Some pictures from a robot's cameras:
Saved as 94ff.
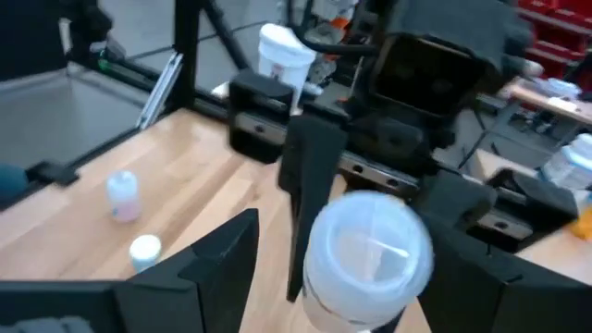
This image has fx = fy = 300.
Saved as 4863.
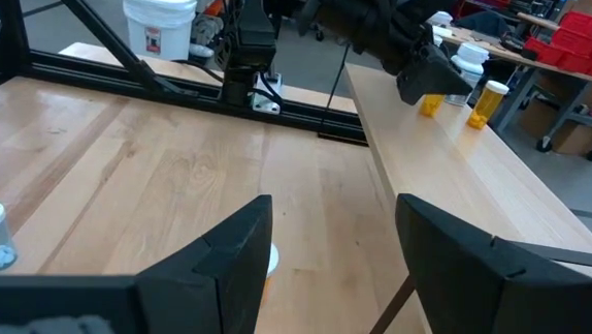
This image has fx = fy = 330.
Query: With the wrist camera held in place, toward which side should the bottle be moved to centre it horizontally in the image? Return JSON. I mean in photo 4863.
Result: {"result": "left"}
